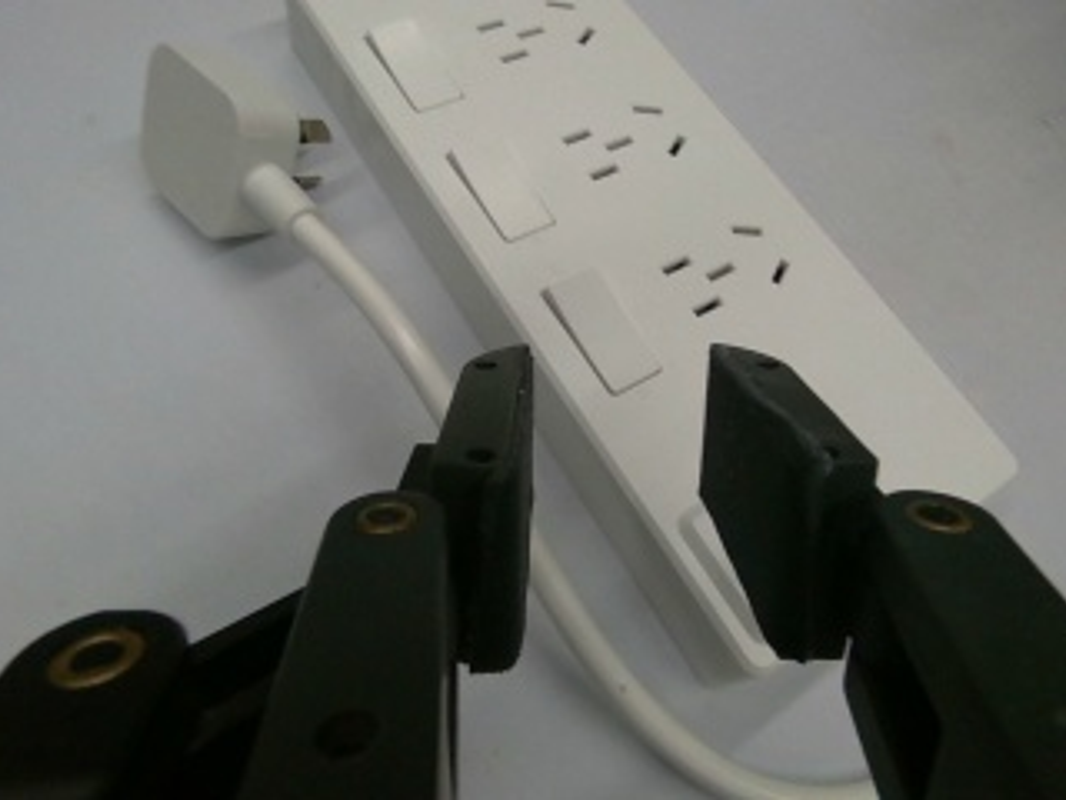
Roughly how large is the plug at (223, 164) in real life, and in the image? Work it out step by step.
Physical size ≈ 3.8 cm
Edges: (206, 236), (246, 71)
Size in pixels = √((246 - 206)² + (236 - 71)²) = 170 px
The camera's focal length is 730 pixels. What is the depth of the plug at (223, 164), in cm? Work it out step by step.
Depth = focal length · physical size / size in pixels = 730 · 3.8 / 170 = 16.3 cm
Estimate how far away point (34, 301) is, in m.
0.17
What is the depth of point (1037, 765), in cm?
4.7
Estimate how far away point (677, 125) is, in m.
0.19
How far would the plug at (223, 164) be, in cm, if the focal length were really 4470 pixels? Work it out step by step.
Depth = focal length · physical size / size in pixels = 4470 · 3.8 / 170 = 99.9 cm
